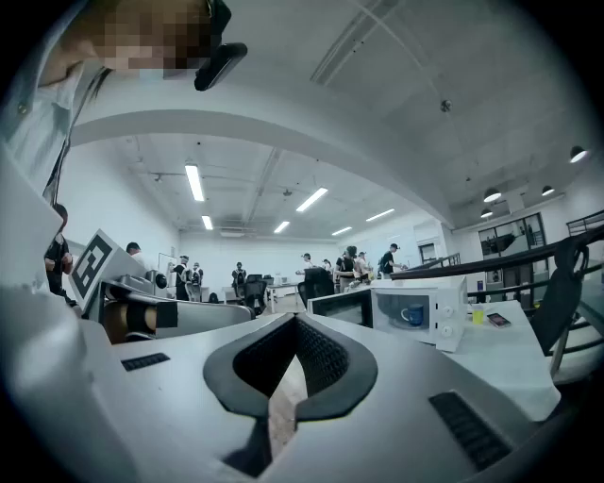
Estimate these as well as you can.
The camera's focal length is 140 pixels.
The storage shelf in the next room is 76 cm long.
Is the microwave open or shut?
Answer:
Open
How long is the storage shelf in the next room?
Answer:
The storage shelf in the next room is 76 cm long.
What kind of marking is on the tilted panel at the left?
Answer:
A black and white square marker pattern
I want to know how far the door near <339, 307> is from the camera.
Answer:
~0.60 m
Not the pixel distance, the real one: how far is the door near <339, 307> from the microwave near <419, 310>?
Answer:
~0.37 m
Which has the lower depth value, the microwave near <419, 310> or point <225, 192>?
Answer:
the microwave near <419, 310>
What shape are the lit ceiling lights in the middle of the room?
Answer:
Long, thin rectangles
